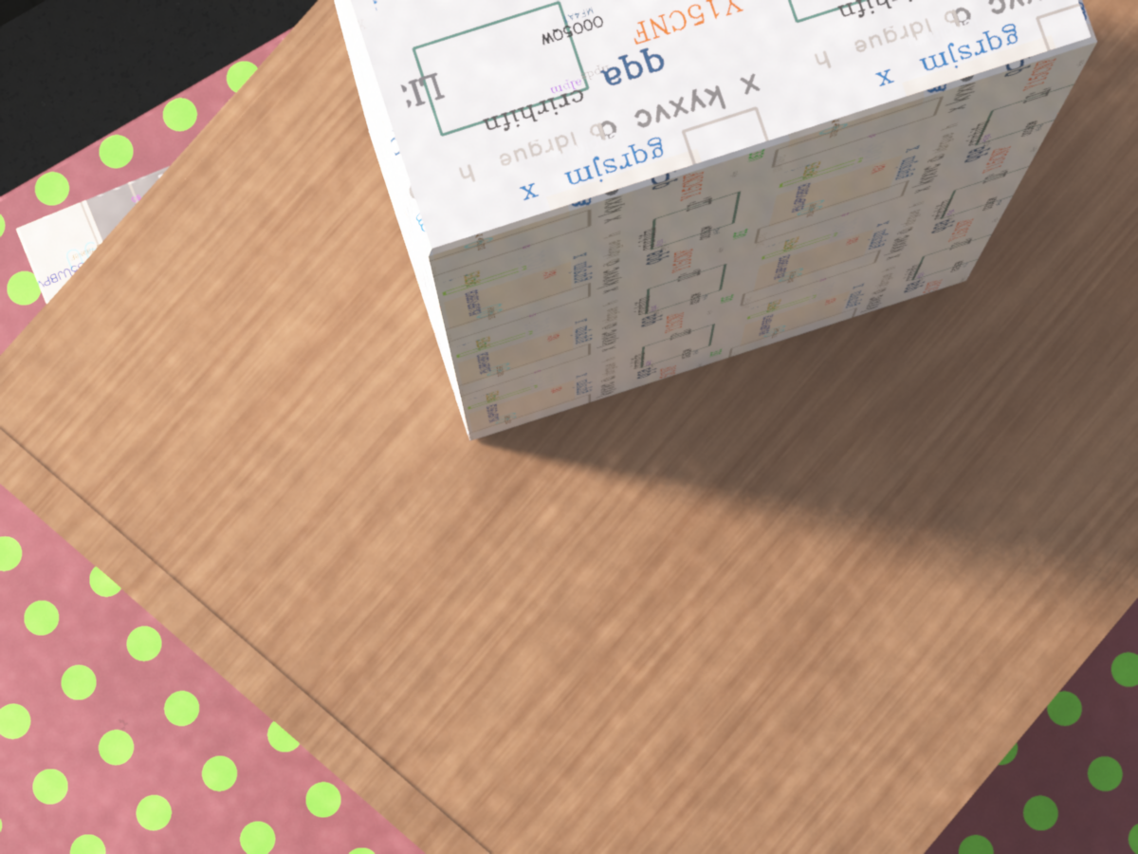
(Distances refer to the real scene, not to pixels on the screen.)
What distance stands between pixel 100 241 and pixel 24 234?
26 millimetres

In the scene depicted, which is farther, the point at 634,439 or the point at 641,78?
the point at 634,439

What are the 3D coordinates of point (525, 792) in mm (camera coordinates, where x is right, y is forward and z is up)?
(-8, 639, -68)

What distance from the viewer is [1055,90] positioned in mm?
507

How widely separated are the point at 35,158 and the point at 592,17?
1.56 meters

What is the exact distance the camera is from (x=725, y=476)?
0.65 m

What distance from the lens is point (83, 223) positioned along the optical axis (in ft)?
3.80

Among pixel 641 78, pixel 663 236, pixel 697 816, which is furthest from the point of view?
pixel 697 816

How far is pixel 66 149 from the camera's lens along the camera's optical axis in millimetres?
2007

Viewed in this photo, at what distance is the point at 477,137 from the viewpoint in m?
0.48

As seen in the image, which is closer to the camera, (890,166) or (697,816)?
(890,166)

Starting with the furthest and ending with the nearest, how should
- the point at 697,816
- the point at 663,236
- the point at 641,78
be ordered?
the point at 697,816 → the point at 663,236 → the point at 641,78

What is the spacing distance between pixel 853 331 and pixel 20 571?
1.882 feet

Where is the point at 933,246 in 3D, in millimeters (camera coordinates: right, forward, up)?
(64, 604, 32)

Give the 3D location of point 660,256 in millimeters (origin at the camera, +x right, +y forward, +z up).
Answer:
(14, 533, 27)

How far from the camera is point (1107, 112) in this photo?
65.8 cm

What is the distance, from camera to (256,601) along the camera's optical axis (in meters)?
0.65

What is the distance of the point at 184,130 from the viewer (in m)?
1.19

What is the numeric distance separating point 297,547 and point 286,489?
0.01 meters

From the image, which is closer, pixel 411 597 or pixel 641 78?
pixel 641 78

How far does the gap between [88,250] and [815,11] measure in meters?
0.70

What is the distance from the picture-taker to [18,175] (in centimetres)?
200.5

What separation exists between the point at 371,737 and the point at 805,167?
0.599 feet
